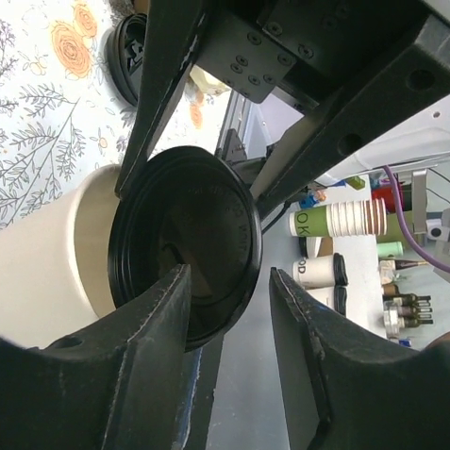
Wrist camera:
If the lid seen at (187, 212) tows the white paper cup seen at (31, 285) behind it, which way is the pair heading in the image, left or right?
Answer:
right
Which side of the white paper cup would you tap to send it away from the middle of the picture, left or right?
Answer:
right
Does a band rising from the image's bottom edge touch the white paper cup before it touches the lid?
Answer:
yes
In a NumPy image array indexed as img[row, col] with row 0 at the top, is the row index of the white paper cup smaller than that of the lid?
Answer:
no
